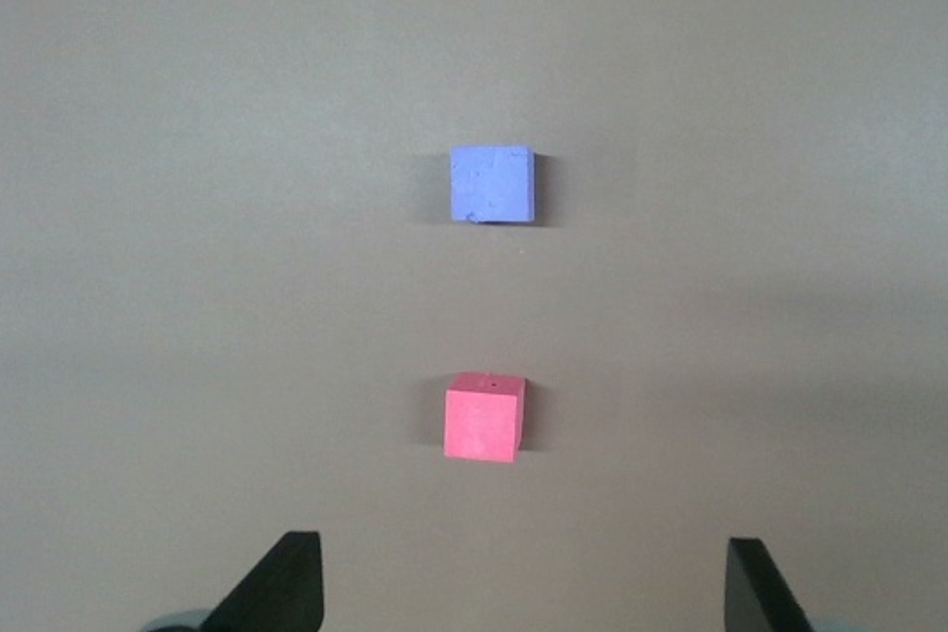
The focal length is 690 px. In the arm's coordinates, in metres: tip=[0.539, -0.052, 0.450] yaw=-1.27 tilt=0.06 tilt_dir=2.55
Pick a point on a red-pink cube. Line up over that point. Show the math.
Red-pink cube: at (483, 420)
Spot straight below the gripper: (578, 324)
Offset right in the image ≈ -0.080 m
Offset up in the image ≈ -0.073 m
Image right, in the arm's axes = (cos(yaw), sin(yaw)) = (cos(-1.27), sin(-1.27)) = (0.296, -0.955)
Image up, in the arm's axes = (-sin(yaw), cos(yaw)) = (0.955, 0.296)
Move = offset right * image right + offset up * image up = -0.080 * (0.296, -0.955) + (-0.073) * (0.955, 0.296) = (-0.093, 0.055) m
Target = tip + move = (0.539, -0.052) + (-0.093, 0.055) = (0.446, 0.003) m
Distance to move = sqrt((-0.093)^2 + 0.055^2) = 0.108 m
Lined up to begin with (within 0.02 m)? 0.108 >= 0.02, so no
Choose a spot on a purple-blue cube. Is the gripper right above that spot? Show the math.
Purple-blue cube: at (492, 184)
Spot straight below the gripper: (578, 324)
Offset right in the image ≈ -0.064 m
Offset up in the image ≈ 0.120 m
Image right, in the arm's axes = (cos(yaw), sin(yaw)) = (cos(-1.27), sin(-1.27)) = (0.296, -0.955)
Image up, in the arm's axes = (-sin(yaw), cos(yaw)) = (0.955, 0.296)
Move = offset right * image right + offset up * image up = -0.064 * (0.296, -0.955) + 0.120 * (0.955, 0.296) = (0.096, 0.097) m
Target = tip + move = (0.539, -0.052) + (0.096, 0.097) = (0.635, 0.045) m
Distance to move = sqrt(0.096^2 + 0.097^2) = 0.136 m
Lined up (within 0.02 m)? 0.136 >= 0.02, so no
